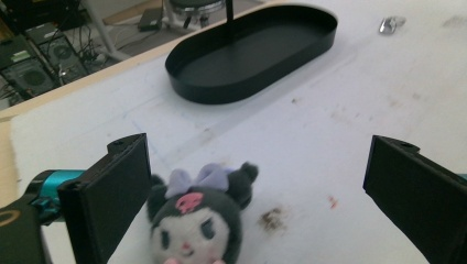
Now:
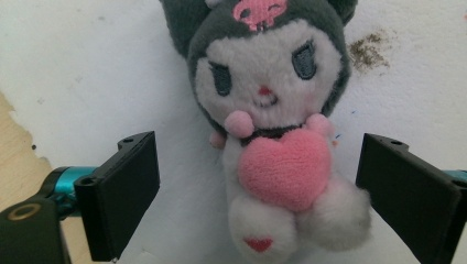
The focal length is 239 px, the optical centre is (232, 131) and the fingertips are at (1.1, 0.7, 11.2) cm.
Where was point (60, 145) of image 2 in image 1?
out of view
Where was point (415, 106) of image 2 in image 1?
[306, 258]
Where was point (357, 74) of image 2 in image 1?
[266, 235]
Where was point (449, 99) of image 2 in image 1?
[327, 252]
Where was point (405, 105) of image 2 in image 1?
[299, 257]
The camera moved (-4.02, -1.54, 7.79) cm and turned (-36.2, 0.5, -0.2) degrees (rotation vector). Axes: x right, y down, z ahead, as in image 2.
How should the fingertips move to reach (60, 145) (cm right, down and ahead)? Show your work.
Same point in image 1: out of view, so can't triangulate
Depth ≈ 13.5 cm
Right of the camera ≈ -9.9 cm
Down from the camera ≈ 0.8 cm
From the fingertips = (right, down, depth) − fingertips = (-9.9, 0.8, 13.5) − (1.1, 0.7, 11.2) = (-11.0, 0.1, 2.3) cm
Would closing now pinch that exact spot? no
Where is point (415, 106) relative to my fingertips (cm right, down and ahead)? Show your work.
Same point in image 1: (306, 258)
Lens distortion: small
With the camera's turn undone = (306, 258) rotated by (36.2, -0.5, 0.2) degrees = (296, 97)
Parallax in x = 296 − 415 = -119 px
Pixels from centre = 296 − 232 = 64 px
Depth = (focal length × move right − pixels from centre × move ahead) / parallax = (239 × (-4.02) − 64 × 7.79) / (-119) = (-960.78 − 498.56) / (-119) = -1459.34 / (-119) = 12.3 cm
Right of the camera = (x − centre x) × depth / focal length = (415 − 232) × 12.3 / 239 = 9.4 cm
Down from the camera = (y − centre y) × depth / focal length = (106 − 131) × 12.3 / 239 = -1.3 cm
From the fingertips = (right, down, depth) − fingertips = (9.4, -1.3, 12.3) − (1.1, 0.7, 11.2) = (8.3, -2.0, 1.1) cm
Would closing now pinch that exact spot? no
